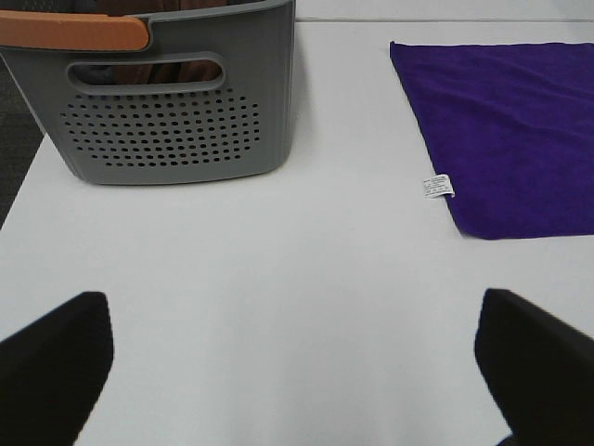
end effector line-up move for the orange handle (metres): 0.148 left, 0.069 up
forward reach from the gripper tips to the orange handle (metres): 0.240
